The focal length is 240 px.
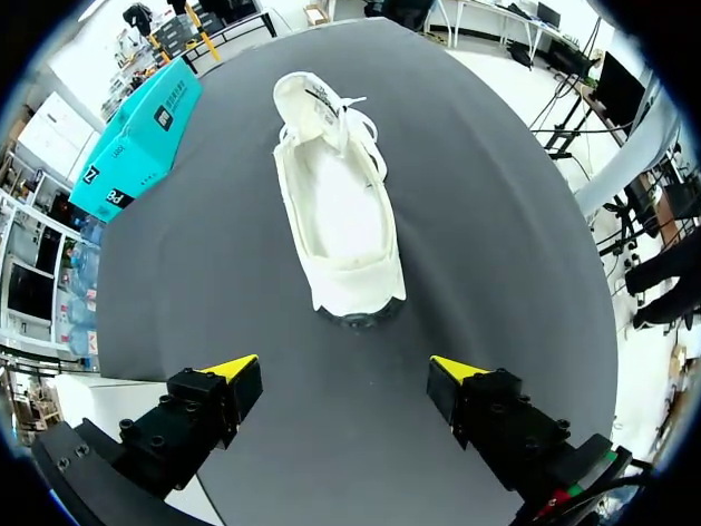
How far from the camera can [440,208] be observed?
0.252 m

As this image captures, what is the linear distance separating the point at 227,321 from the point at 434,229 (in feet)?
0.847

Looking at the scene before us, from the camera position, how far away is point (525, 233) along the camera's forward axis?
0.230 metres

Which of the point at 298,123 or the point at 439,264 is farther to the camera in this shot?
the point at 439,264

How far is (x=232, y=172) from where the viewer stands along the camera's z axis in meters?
0.314

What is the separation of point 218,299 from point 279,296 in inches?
3.31

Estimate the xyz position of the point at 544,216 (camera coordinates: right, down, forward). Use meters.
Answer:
(0.261, -0.065, 0.232)

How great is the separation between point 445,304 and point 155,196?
528 millimetres

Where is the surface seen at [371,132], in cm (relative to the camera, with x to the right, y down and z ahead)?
(3.1, -18.7, 29.9)

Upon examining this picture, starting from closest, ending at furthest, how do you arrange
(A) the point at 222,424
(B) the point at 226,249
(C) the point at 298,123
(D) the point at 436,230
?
(A) the point at 222,424, (C) the point at 298,123, (D) the point at 436,230, (B) the point at 226,249

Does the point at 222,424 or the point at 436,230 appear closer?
the point at 222,424

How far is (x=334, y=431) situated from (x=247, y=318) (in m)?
0.157

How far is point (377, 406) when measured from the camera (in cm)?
20.0

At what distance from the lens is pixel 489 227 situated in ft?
0.782

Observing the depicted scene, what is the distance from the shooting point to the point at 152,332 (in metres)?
0.252

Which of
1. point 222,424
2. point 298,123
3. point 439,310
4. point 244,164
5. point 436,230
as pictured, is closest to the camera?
point 222,424

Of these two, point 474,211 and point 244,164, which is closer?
point 474,211

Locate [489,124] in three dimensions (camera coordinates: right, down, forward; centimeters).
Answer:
(22.8, -22.8, 28.6)

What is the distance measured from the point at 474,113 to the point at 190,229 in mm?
491

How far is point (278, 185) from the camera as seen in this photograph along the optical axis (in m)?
0.291

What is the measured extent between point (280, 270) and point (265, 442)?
205mm

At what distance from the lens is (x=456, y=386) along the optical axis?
0.250ft

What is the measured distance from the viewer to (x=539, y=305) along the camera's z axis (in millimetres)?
204
